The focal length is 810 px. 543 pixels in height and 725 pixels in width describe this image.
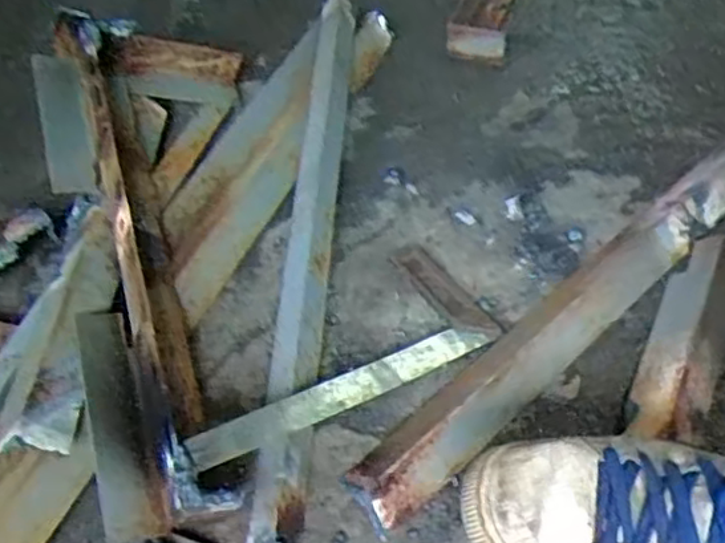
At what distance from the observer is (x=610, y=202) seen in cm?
71.0

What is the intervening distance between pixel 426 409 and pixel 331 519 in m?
0.101

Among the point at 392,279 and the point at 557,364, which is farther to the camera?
the point at 392,279

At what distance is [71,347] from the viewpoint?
1.890 ft

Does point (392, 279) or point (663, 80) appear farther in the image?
point (663, 80)

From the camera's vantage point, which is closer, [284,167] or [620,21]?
[284,167]

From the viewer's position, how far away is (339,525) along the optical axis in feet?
1.757

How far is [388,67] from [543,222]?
0.262 m

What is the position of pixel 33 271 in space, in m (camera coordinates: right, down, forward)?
(-0.286, 0.000, 0.708)

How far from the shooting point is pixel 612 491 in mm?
426

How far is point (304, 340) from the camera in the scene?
0.596m

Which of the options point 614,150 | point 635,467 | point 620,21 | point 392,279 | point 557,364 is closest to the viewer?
point 635,467

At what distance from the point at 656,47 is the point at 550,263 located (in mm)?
344

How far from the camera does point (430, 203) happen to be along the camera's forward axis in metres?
0.723

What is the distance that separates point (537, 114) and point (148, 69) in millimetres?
383

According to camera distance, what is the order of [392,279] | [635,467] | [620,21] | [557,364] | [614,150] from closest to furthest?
[635,467] < [557,364] < [392,279] < [614,150] < [620,21]

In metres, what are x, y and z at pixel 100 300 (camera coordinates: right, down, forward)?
(-0.199, 0.022, 0.615)

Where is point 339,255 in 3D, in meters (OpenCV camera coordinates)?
(-0.020, -0.014, 0.688)

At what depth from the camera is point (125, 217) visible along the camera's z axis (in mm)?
619

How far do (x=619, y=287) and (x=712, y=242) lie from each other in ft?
0.309

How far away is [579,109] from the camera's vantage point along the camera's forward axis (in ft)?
2.627

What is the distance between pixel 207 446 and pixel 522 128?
0.452 metres

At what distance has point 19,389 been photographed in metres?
0.561
